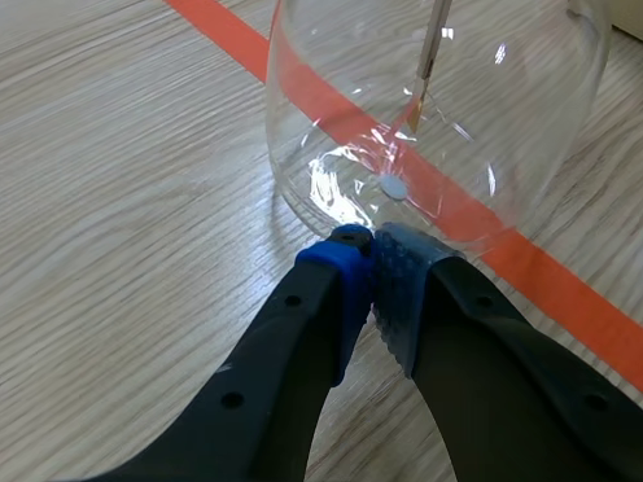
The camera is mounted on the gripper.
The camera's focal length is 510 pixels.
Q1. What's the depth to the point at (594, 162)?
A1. The point at (594, 162) lies at roughly 197 mm from the camera.

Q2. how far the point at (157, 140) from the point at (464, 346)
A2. In the real scene, the point at (157, 140) and the point at (464, 346) are separated by 142 mm, point to point.

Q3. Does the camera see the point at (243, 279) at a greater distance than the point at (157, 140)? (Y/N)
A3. N

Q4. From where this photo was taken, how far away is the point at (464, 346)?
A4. The range from the camera to the point at (464, 346) is 110 mm.

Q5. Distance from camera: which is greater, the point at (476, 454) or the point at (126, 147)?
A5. Of the point at (476, 454) and the point at (126, 147), the one farther from the camera is the point at (126, 147).

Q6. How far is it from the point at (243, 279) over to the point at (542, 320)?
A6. Going straight from the point at (243, 279) to the point at (542, 320) covers 96 mm.

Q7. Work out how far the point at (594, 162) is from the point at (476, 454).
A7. The vector from the point at (594, 162) to the point at (476, 454) has a length of 138 mm.

